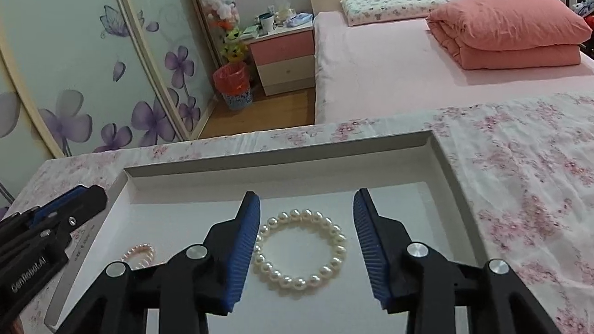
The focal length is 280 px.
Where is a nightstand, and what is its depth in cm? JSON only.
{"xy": [283, 56], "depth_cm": 185.9}
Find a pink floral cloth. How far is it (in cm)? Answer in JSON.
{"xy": [524, 154], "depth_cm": 20.8}
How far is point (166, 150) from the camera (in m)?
0.35
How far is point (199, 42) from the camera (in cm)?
197.4
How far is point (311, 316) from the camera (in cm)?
14.8
